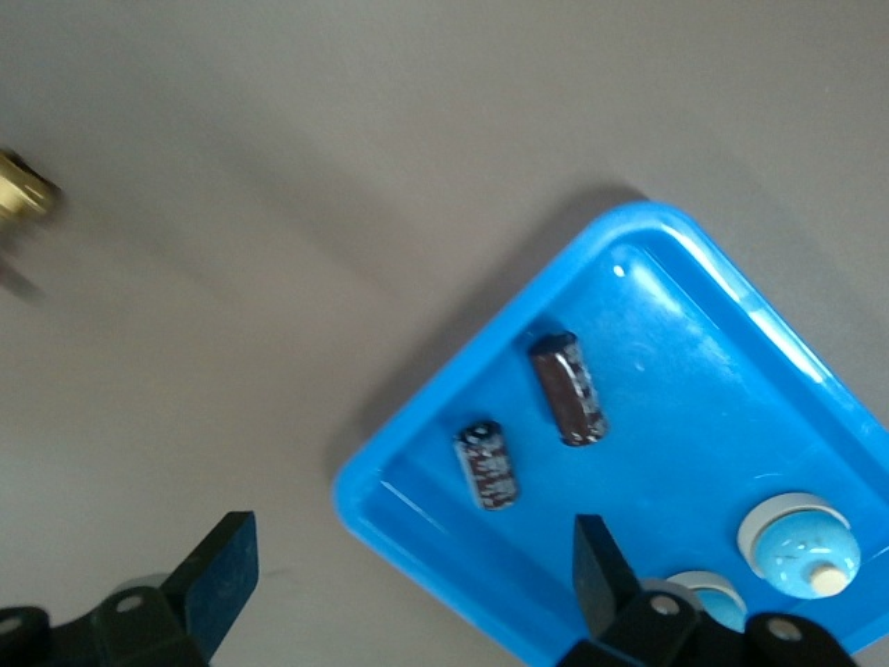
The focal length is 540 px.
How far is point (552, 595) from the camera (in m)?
0.37
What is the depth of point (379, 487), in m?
0.34
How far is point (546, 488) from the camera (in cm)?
34.8
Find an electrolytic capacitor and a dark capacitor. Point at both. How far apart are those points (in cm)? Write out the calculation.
Electrolytic capacitor: pixel (479, 443), depth ≈ 30.7 cm
Dark capacitor: pixel (557, 357), depth ≈ 28.8 cm
Gap across the image ≈ 6.4 cm
Depth gap = 30.7 - 28.8 = 1.9 cm
Total distance = sqrt(gap across the image^2 + depth gap^2) = sqrt(6.4^2 + 1.9^2) = 6.7 cm
